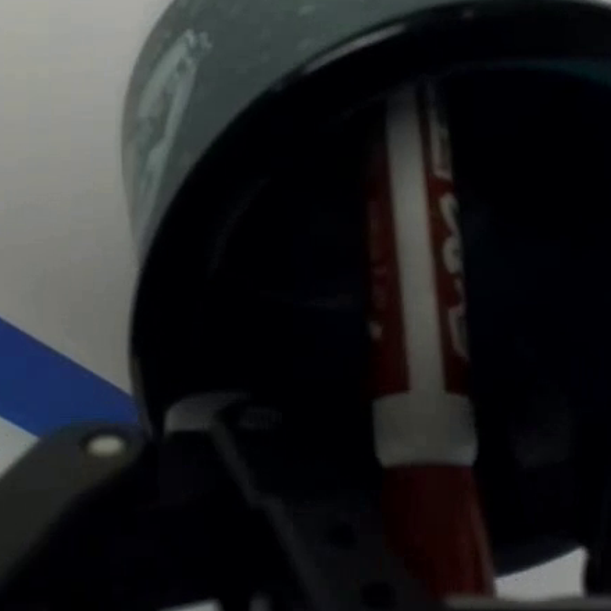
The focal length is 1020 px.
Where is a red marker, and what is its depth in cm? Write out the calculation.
Pixel: (424, 286)
Opposite edges: (378, 348), (465, 340)
Size in pixels = sqrt((465 - 378)^2 + (348 - 340)^2) = 87 px
Real size: about 1.4 cm
Depth = focal length * real size / size in pixels = 1020 * 1.4 / 87 = 16.4 cm
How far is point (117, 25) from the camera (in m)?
0.22
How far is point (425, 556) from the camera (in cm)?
15.6
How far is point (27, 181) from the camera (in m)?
0.23
